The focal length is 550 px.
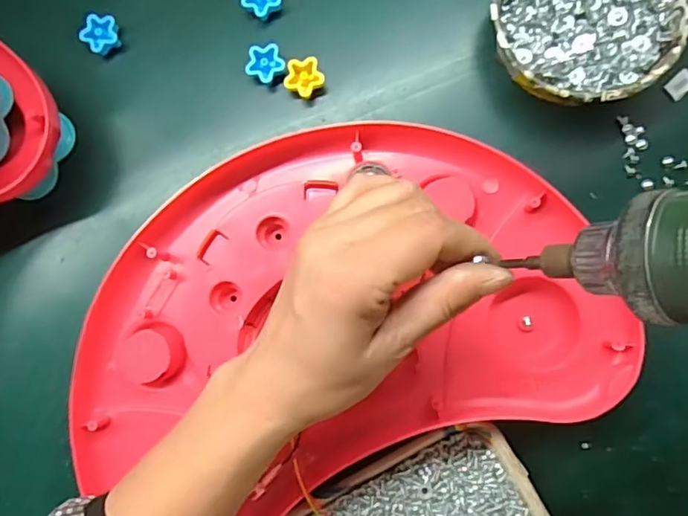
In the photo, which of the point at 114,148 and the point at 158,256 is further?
the point at 114,148

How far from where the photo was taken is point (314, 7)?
1.293ft

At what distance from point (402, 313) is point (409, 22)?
0.811 ft

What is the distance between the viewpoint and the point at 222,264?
35.1 cm

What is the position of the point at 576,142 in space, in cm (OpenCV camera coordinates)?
(15.8, -7.9, 37.3)

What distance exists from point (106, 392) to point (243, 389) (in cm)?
14.9

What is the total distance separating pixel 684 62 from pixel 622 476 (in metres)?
0.272

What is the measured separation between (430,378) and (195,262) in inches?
6.48

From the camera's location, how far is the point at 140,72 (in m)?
0.401

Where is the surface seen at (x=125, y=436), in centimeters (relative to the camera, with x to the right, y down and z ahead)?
(-14.2, 11.6, 35.6)

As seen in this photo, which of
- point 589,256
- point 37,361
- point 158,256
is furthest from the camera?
point 37,361

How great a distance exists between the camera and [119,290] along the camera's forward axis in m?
0.342

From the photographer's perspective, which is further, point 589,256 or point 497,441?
point 497,441

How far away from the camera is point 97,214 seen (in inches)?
15.86

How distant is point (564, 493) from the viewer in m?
0.361

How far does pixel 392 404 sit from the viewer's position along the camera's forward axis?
334 mm

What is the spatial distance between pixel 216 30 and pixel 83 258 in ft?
0.631

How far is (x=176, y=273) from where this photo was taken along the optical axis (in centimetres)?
35.5

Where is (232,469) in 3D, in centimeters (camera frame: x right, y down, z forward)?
(-5.0, 9.5, 24.6)

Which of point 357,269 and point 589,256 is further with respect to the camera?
point 357,269

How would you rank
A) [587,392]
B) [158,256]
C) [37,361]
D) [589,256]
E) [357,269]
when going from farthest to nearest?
[37,361] > [158,256] > [587,392] > [357,269] > [589,256]

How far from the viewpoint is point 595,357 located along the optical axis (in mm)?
326

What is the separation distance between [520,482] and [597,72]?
0.846 feet
